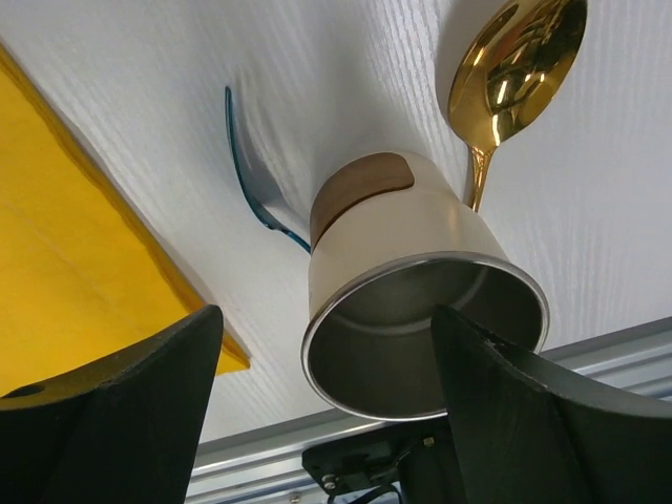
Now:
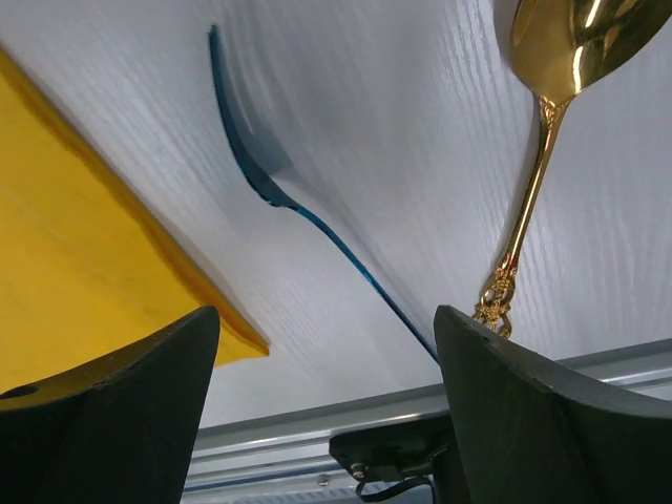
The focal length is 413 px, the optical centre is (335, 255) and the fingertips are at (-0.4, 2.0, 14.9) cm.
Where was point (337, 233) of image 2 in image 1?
[314, 252]
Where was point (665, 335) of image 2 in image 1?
[584, 336]
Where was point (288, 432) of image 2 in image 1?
[263, 447]
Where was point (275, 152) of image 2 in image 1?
[267, 187]
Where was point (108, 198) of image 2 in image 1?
[119, 222]
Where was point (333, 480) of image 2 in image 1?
[304, 496]
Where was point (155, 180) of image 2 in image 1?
[162, 209]
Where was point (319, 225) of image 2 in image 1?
[304, 246]
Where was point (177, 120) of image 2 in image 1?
[188, 159]
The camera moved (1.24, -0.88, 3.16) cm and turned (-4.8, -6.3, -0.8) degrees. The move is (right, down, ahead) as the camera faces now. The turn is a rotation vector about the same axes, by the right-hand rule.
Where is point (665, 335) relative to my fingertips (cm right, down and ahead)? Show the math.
Match in image 1: (584, 336)
Lens distortion: small
With the camera's turn undone = (584, 336) rotated by (4.8, 6.3, 0.8) degrees = (645, 309)
Disparity in y = 309 - 335 = -26 px
Pixels from centre = 309 - 255 = 54 px
Depth = (focal length * move down - pixels from centre * move ahead) / disparity = (413 * (-0.88) - 54 * 3.16) / (-26) = (-363.44 - 170.64) / (-26) = -534.08 / (-26) = 20.5 cm
Right of the camera: about 16.6 cm
Down from the camera: about 4.0 cm
Offset = (right, down, depth) - fingertips = (16.6, 4.0, 20.5) - (-0.4, 2.0, 14.9) = (17.0, 2.0, 5.6) cm
Between the fingers? no
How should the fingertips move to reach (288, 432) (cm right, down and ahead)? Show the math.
Match in image 1: (263, 447)
Lens distortion: small
With the camera's turn undone = (263, 447) rotated by (4.8, 6.3, 0.8) degrees = (308, 404)
Disparity in y = 404 - 432 = -28 px
Pixels from centre = 404 - 255 = 149 px
Depth = (focal length * move down - pixels from centre * move ahead) / disparity = (413 * (-0.88) - 149 * 3.16) / (-28) = (-363.44 - 470.84) / (-28) = -834.28 / (-28) = 29.8 cm
Right of the camera = (x - centre x) * depth / focal length = (288 - 335) * 29.8 / 413 = -3.4 cm
Down from the camera = (y - centre y) * depth / focal length = (432 - 255) * 29.8 / 413 = 12.8 cm
Offset = (right, down, depth) - fingertips = (-3.4, 12.8, 29.8) - (-0.4, 2.0, 14.9) = (-3.0, 10.8, 14.9) cm
Between the fingers? no
